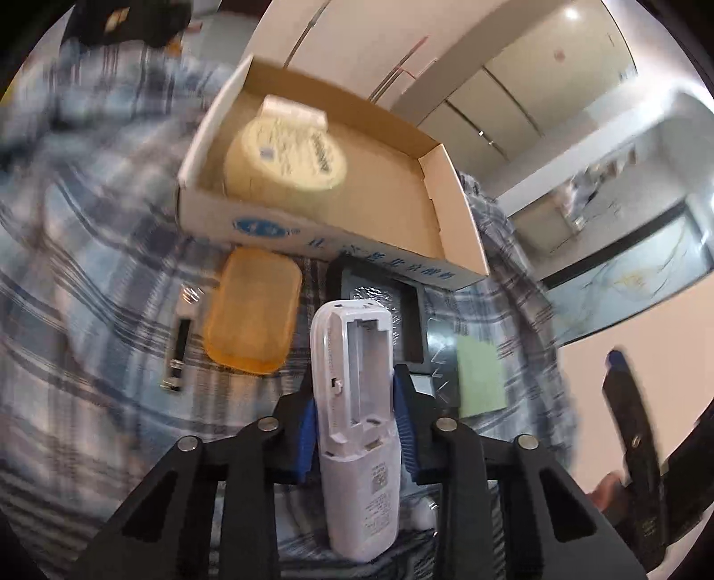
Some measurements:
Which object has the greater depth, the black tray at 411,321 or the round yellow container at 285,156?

The black tray, it's more distant.

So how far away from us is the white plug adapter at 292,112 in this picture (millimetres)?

Approximately 152 millimetres.

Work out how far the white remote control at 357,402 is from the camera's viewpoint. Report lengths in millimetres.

About 102 millimetres.

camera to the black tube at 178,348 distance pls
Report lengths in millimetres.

Somewhere near 110 millimetres.

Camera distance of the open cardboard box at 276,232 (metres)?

It's 0.141 metres away.

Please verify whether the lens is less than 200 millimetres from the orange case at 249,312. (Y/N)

Y

